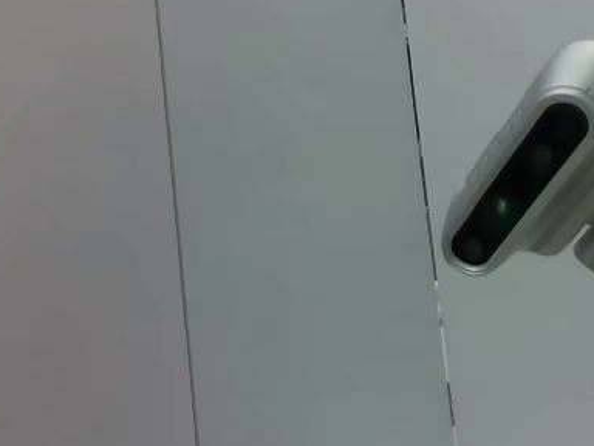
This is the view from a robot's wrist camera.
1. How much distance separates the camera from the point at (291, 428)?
It's about 77.0 centimetres away.
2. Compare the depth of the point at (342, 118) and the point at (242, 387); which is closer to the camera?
The point at (242, 387) is the nearer one.
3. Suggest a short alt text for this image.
Silver device against grey panels
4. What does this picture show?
A silver device with a rounded, dark glossy front sticks in from the right, in front of a plain pale grey surface divided by thin seams.
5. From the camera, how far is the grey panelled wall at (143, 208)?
Approximately 66.0 centimetres.
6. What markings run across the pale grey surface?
Thin, nearly vertical dark lines
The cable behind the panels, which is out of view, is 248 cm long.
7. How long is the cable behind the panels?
The cable is 248 cm long.
